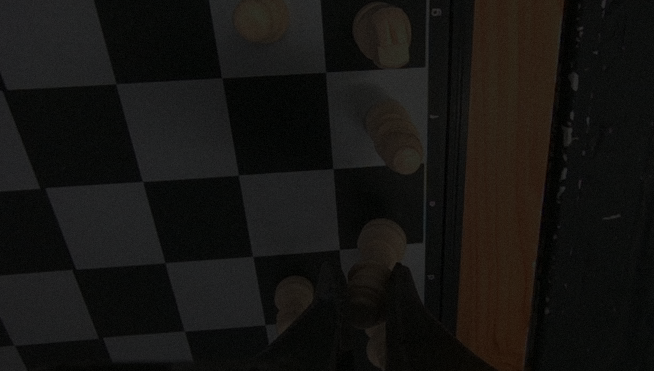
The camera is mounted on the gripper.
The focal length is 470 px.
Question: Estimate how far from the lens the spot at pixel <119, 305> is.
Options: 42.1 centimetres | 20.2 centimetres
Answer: 20.2 centimetres

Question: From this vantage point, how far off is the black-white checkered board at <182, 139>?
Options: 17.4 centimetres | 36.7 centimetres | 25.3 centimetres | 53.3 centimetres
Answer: 17.4 centimetres

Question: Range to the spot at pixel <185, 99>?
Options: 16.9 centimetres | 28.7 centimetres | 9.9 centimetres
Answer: 16.9 centimetres

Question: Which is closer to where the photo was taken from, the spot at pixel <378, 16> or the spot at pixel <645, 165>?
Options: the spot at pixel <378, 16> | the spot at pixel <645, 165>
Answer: the spot at pixel <378, 16>

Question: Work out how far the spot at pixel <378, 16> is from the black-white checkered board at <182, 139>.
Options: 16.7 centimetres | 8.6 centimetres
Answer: 8.6 centimetres

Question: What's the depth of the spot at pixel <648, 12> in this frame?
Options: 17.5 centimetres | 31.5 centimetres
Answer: 17.5 centimetres

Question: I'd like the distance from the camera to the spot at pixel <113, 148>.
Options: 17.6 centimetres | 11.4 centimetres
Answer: 17.6 centimetres

